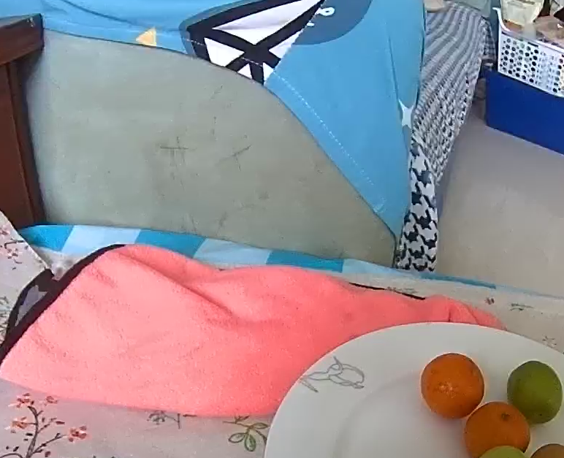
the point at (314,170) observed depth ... 389 millimeters
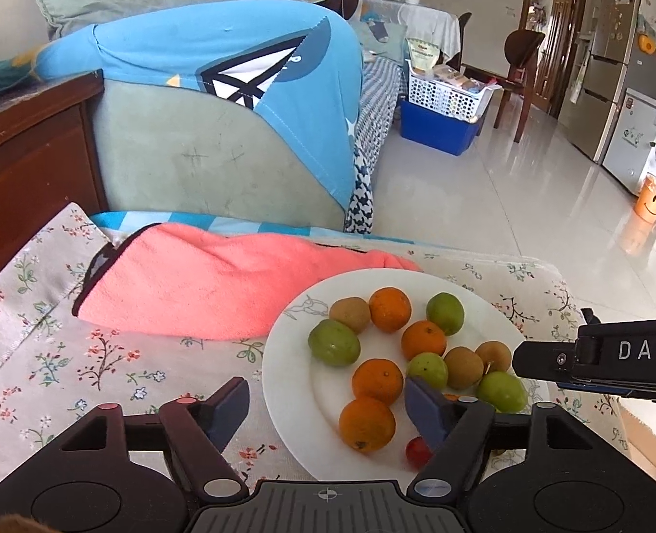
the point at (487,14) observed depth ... 3249 millimeters
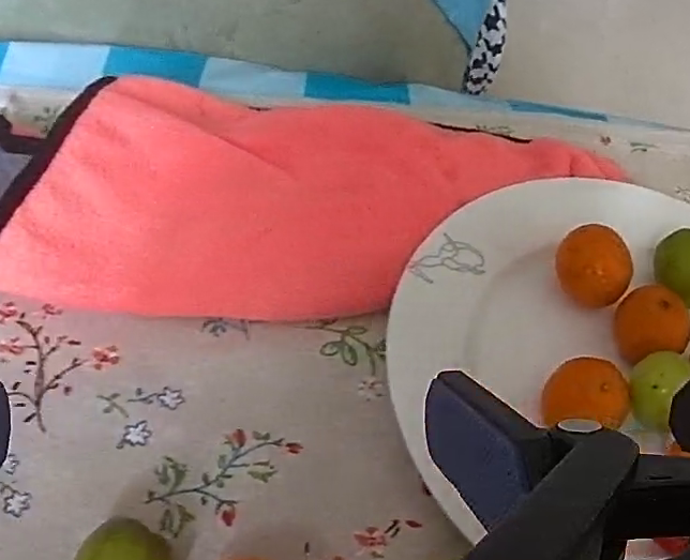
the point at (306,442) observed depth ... 273 millimeters
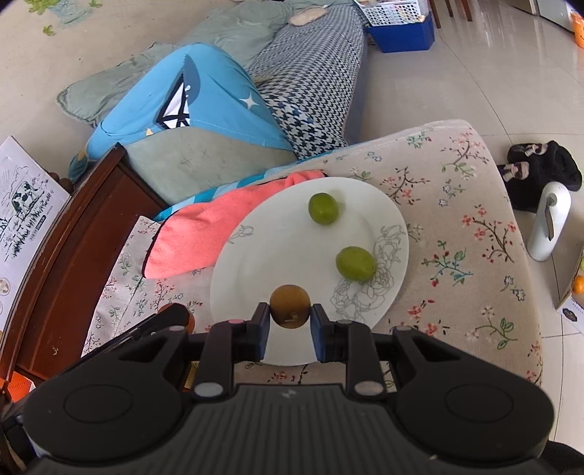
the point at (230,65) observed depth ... 314 millimeters
